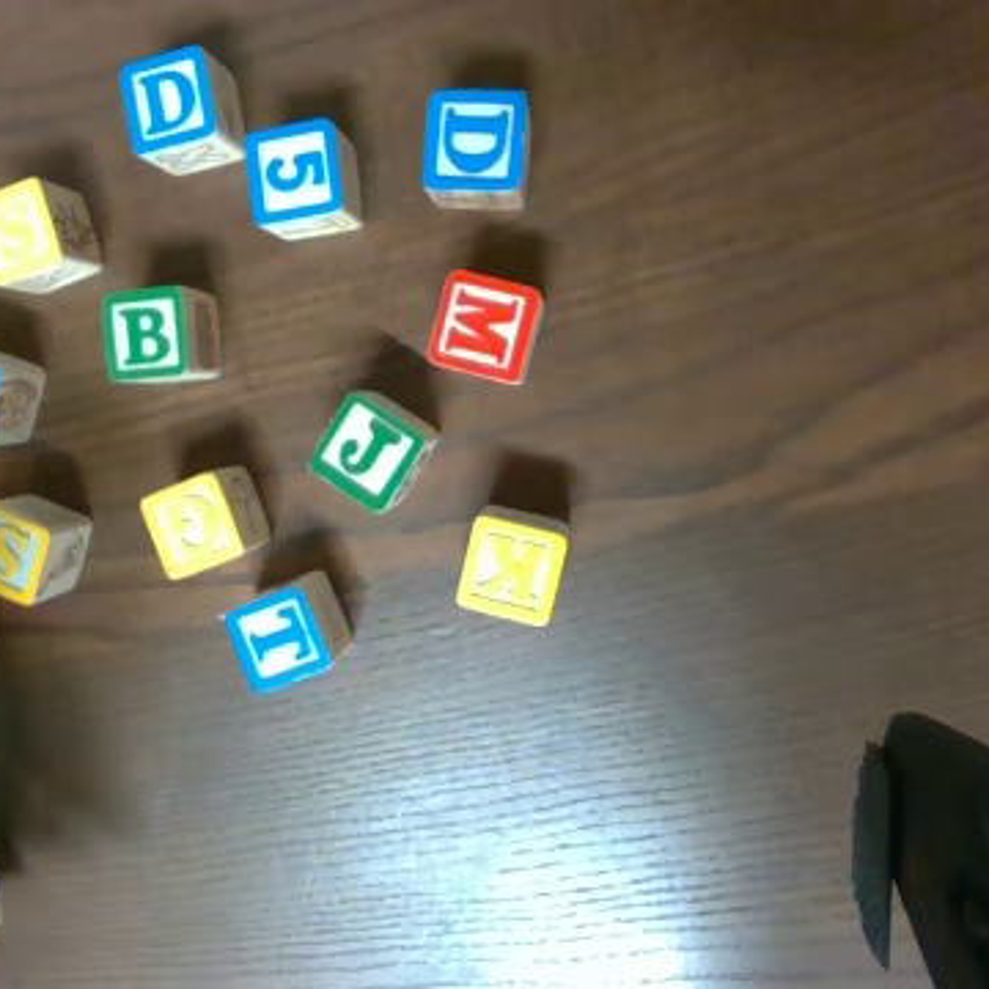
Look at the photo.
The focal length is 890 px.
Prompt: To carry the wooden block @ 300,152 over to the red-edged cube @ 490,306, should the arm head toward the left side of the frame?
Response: No

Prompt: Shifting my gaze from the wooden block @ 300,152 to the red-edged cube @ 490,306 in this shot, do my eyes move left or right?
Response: Right

